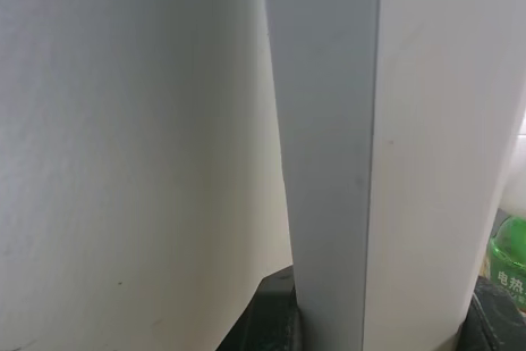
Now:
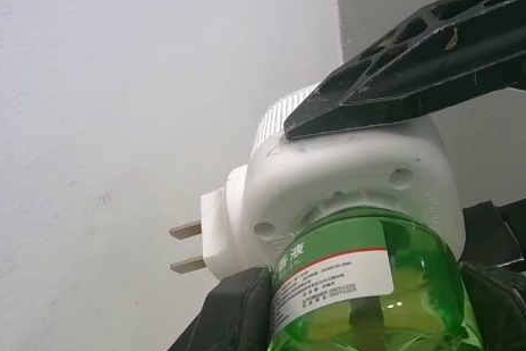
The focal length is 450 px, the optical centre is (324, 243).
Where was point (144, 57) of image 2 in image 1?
out of view
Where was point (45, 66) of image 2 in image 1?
out of view
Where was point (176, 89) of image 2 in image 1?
out of view
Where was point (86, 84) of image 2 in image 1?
out of view
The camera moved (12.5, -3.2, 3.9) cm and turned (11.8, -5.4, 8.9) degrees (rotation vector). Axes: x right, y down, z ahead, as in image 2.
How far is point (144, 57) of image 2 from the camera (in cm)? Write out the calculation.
In image 1: out of view, so can't triangulate
Depth by eye ~ 24.5 cm
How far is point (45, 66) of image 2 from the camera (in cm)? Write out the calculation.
In image 1: out of view, so can't triangulate
Depth by eye ~ 18.8 cm
